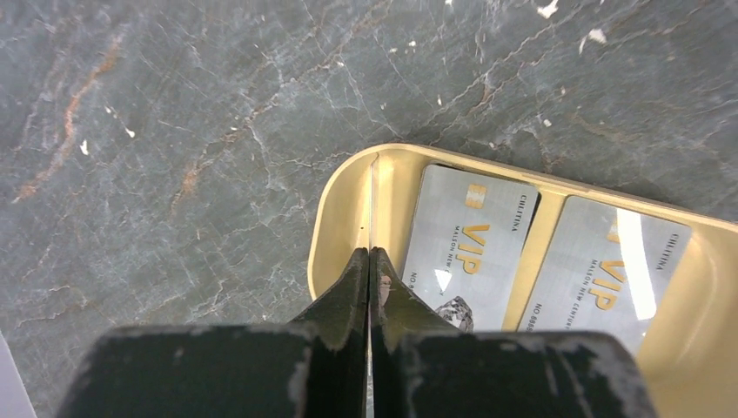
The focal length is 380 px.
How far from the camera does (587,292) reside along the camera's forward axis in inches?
7.18

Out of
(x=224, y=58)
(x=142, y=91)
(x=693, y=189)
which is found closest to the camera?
(x=693, y=189)

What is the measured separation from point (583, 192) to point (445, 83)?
0.279 ft

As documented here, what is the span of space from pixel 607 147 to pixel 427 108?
87 millimetres

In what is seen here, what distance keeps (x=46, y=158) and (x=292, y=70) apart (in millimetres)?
223

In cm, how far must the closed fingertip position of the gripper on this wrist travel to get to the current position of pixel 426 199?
5.4

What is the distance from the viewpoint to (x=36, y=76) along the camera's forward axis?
275mm

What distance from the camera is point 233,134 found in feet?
0.767

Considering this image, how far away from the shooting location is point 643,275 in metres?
0.174

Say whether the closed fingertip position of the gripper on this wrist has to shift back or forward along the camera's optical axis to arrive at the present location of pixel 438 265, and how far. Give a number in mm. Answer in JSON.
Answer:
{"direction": "forward", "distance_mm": 45}

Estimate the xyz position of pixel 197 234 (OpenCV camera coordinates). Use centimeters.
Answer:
(-12.2, 1.7, 25.7)

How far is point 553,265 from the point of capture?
0.185 meters

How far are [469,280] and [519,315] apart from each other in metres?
0.033

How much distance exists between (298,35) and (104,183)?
18.5 centimetres

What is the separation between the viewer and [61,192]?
0.949 feet

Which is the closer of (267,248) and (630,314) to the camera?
(630,314)

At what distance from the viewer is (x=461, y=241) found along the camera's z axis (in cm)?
18.8

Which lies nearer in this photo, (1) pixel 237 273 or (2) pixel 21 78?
(1) pixel 237 273

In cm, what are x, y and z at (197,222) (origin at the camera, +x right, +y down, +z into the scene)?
(-12.1, 0.8, 25.5)

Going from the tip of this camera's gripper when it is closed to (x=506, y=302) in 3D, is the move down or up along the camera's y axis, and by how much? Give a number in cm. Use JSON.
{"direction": "down", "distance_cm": 2.8}

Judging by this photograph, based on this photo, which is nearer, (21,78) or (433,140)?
(433,140)

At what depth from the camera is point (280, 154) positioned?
0.742 ft

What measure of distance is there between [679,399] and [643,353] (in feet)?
0.091

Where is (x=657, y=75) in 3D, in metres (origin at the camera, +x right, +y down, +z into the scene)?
(0.124, -0.059, 0.164)

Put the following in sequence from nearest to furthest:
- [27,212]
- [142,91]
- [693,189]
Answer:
[693,189]
[142,91]
[27,212]

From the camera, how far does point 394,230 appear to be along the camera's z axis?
0.206 m

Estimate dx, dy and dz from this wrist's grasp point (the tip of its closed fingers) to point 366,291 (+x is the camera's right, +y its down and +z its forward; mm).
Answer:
(0, 3, -47)
